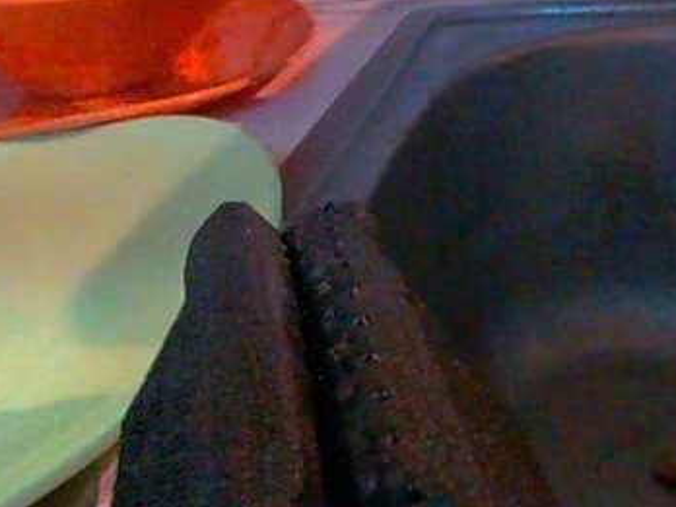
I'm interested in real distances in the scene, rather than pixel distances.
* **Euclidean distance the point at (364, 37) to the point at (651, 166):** 16 centimetres
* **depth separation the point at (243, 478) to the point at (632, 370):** 36 centimetres
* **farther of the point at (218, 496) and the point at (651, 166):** the point at (651, 166)
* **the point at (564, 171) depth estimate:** 40 centimetres
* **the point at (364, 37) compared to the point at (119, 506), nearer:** the point at (119, 506)
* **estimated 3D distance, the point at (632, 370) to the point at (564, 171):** 11 centimetres
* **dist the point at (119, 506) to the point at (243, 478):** 1 centimetre
